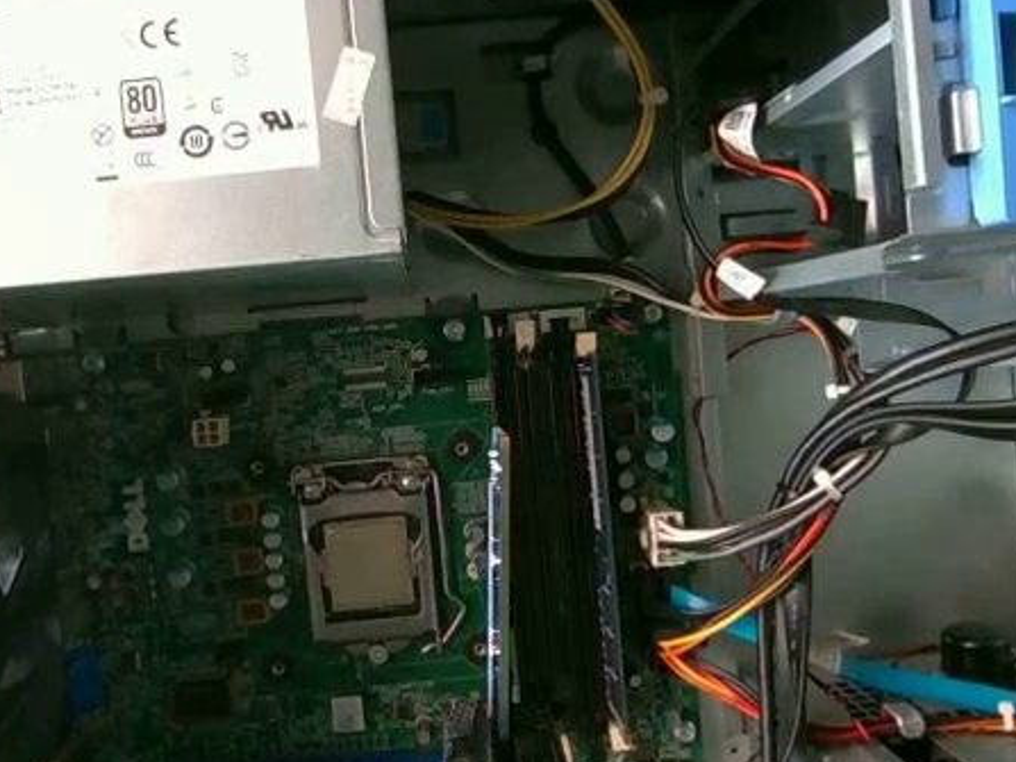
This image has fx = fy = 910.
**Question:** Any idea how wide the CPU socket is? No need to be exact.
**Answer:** Approximately 5cm.

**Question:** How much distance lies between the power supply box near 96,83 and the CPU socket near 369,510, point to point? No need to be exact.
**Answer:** Approximately 18cm.

